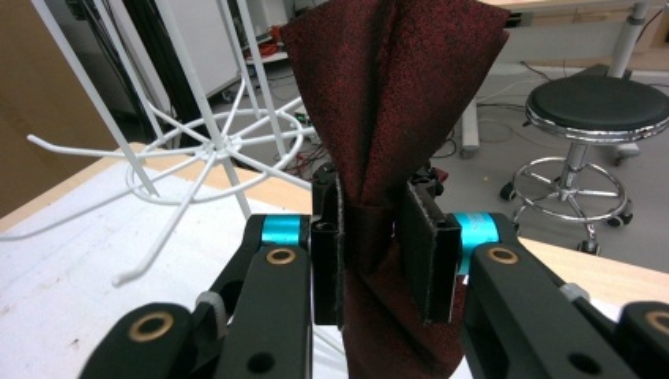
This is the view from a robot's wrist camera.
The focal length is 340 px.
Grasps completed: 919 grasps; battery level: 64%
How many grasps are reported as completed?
A total of 919 grasps have been completed.

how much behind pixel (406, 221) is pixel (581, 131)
approx. 74.3 centimeters

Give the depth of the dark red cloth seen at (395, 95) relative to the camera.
approx. 8.0 centimeters

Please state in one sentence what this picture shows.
The picture shows a black gripper pinching a dark red cloth above a table, with a white wire rack and a round stool nearby.

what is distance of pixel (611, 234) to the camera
approx. 110.8 centimeters

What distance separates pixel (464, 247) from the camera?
approx. 7.6 centimeters

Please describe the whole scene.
A black gripper with bright blue parts is in the foreground, with a gathered dark red fabric between its jaws. To the left, a white rack with radiating arms stands on a light-coloured tabletop. In the background there is a round black stool with a chrome base on wheels, along with cables on a grey floor.

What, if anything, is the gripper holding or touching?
A dark red cloth

